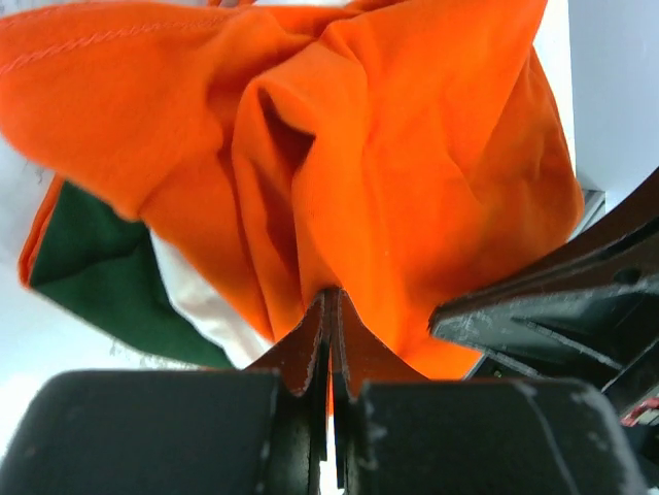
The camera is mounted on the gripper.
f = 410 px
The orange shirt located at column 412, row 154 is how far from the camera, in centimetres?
Roughly 18 centimetres

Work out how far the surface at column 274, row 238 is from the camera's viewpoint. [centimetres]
Roughly 14 centimetres

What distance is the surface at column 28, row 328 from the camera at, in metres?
Roughly 0.16 metres

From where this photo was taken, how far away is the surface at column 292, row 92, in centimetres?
Roughly 12 centimetres

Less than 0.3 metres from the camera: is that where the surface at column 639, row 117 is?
No

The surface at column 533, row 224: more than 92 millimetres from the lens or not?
Yes

